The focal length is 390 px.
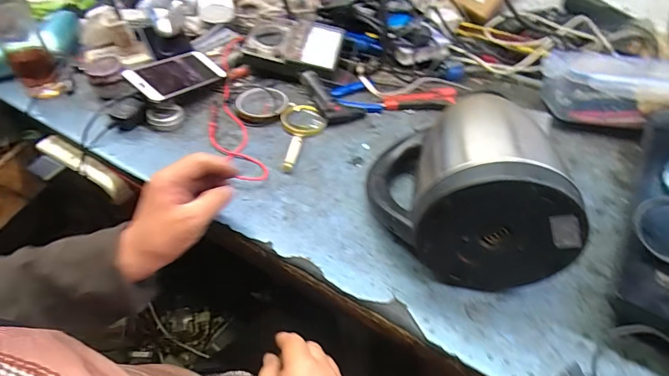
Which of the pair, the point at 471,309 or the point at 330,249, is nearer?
the point at 471,309

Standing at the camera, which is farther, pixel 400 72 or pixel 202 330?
pixel 202 330

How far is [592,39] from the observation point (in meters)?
0.74

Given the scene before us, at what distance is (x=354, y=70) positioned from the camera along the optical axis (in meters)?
0.75

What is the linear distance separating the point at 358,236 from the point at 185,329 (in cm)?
92.6

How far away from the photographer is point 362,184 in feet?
1.79

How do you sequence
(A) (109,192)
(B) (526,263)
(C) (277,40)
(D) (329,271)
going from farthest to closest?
1. (C) (277,40)
2. (A) (109,192)
3. (D) (329,271)
4. (B) (526,263)

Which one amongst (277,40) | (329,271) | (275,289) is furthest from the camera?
(275,289)

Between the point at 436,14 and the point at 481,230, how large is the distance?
574mm

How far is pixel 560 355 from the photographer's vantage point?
1.255ft

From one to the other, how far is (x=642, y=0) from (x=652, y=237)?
62.0 cm

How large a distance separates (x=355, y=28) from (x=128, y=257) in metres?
0.58

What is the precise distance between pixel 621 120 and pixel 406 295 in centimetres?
46.9

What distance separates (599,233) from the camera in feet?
1.61

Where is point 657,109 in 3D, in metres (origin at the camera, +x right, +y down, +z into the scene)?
(0.482, -0.117, 0.590)

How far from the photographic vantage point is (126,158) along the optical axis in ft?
1.88

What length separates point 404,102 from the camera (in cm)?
67.9

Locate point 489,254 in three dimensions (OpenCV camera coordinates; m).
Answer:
(0.156, 0.067, 0.398)

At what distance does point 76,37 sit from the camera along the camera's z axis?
718mm

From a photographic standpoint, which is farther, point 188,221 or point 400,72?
point 400,72

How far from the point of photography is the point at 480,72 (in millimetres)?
741

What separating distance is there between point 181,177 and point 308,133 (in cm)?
25.0

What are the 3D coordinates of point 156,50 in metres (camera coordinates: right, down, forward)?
(-0.314, -0.243, 0.695)
